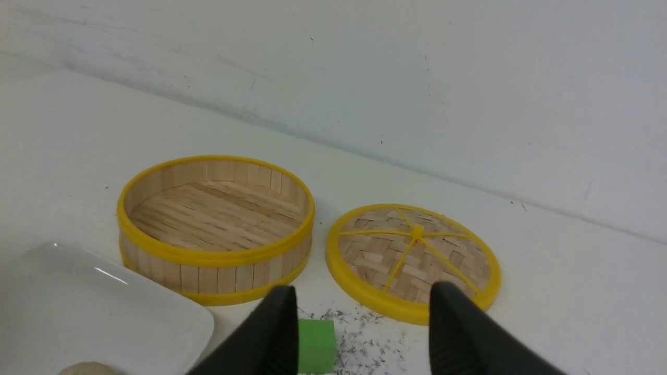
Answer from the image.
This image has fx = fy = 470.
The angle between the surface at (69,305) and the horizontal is 2°.
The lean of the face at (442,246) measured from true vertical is 80°.
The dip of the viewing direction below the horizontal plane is 30°.
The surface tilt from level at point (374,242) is 15°.
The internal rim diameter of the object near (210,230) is 21 centimetres.
